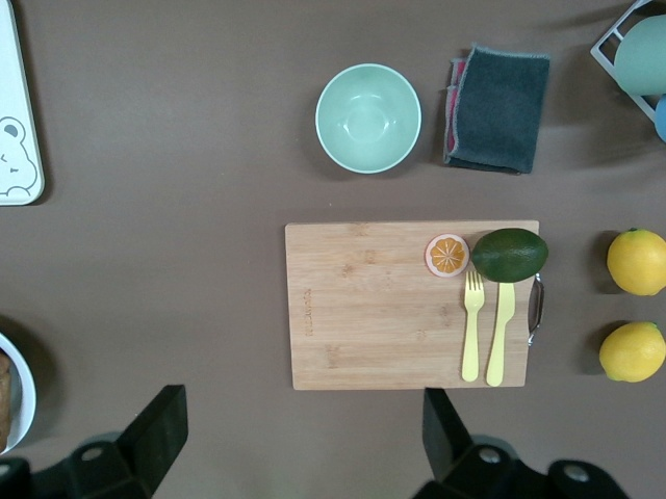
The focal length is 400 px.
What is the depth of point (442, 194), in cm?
52.5
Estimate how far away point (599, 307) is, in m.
0.55
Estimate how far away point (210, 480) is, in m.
0.62
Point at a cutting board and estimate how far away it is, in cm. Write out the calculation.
Location: (395, 301)
Opposite edges: (411, 221), (414, 389)
Size in the image = sqrt((414 - 411)**2 + (389 - 221)**2) = 168 px
Actual size ~ 23.9 cm
Distance = focal length * actual size / size in the image = 400 * 23.9 / 168 = 56.9 cm
